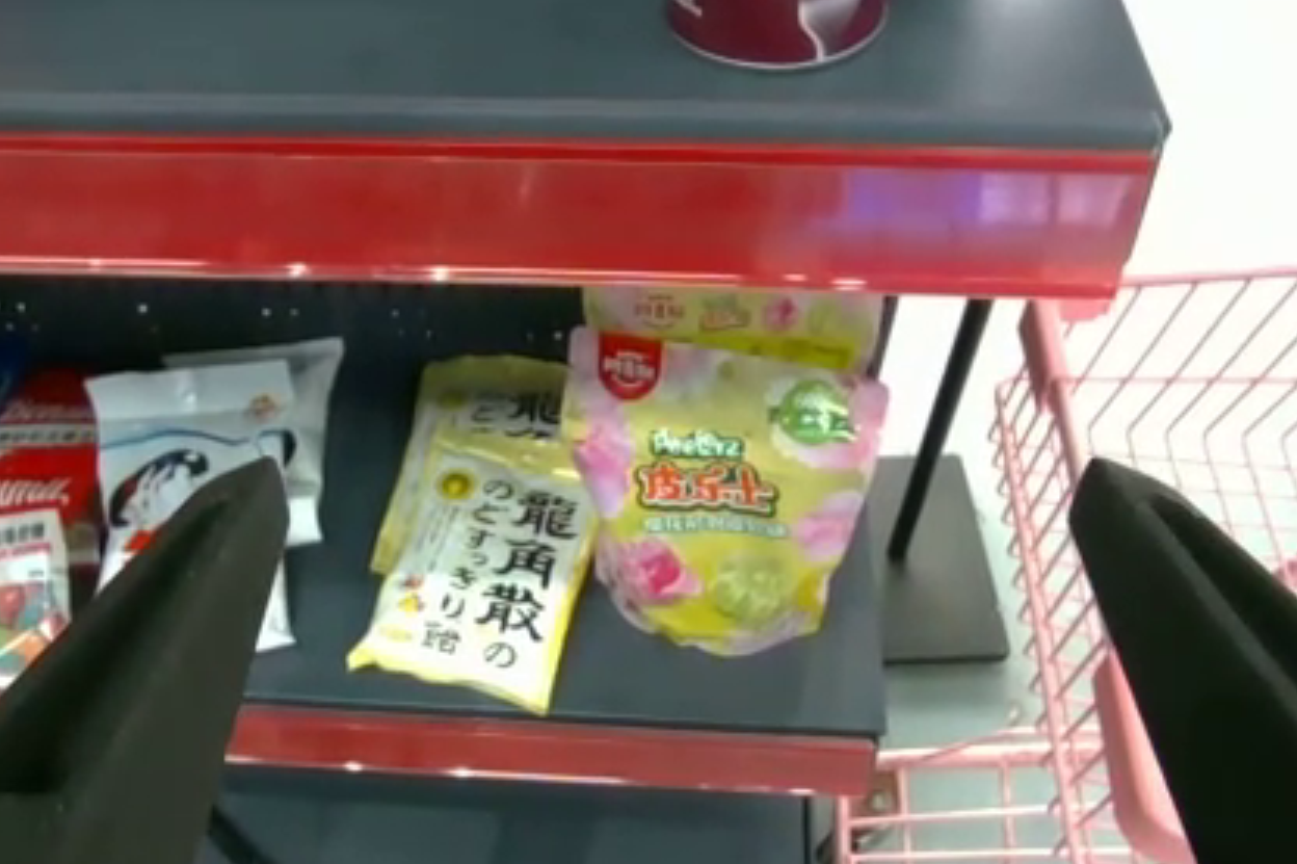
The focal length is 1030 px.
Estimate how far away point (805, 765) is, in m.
0.625
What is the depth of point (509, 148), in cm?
28.2
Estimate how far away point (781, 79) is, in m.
0.285
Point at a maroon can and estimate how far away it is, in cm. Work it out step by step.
Position in the image: (768, 17)
Edge pixels: (671, 18), (883, 18)
Apparent size = 883 - 671 = 212 px
Actual size ≈ 5.9 cm
Distance from the camera = focal length · actual size / apparent size = 1030 · 5.9 / 212 = 28.7 cm
